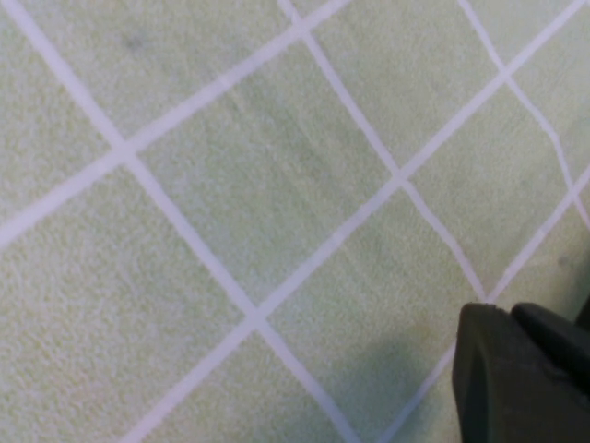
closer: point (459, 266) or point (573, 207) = point (459, 266)
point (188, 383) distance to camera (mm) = 101
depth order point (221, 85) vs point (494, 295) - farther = point (494, 295)
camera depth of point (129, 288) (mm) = 98
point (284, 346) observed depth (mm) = 109
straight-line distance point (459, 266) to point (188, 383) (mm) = 69
